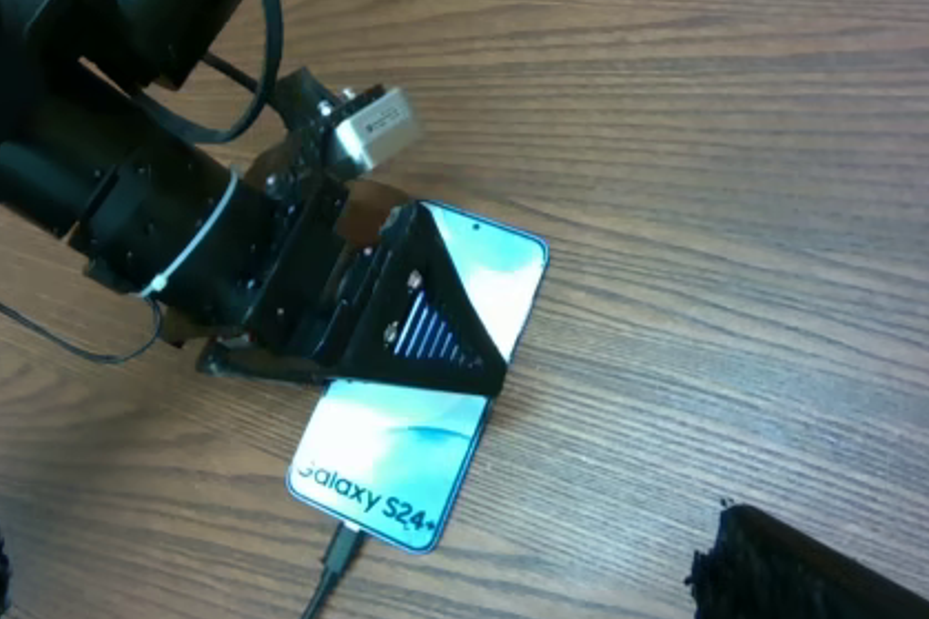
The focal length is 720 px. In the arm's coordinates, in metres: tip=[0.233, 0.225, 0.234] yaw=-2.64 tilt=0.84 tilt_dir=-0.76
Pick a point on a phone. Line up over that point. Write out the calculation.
Phone: at (389, 442)
Spot straight below the gripper: (547, 545)
Gap right in the image ~ -0.071 m
Gap up in the image ~ 0.046 m
Image right, in the arm's axes = (cos(yaw), sin(yaw)) = (cos(-2.64), sin(-2.64)) = (-0.877, -0.481)
Image up, in the arm's axes = (-sin(yaw), cos(yaw)) = (0.481, -0.877)
Move = gap right * image right + gap up * image up = -0.071 * (-0.877, -0.481) + 0.046 * (0.481, -0.877) = (0.084, -0.006) m
New position = tip + move = (0.233, 0.225) + (0.084, -0.006) = (0.317, 0.219) m
Length of the move = sqrt(0.084**2 + (-0.006)**2) = 0.084 m
Already lined up (within 0.02 m)? 0.084 >= 0.02, so no
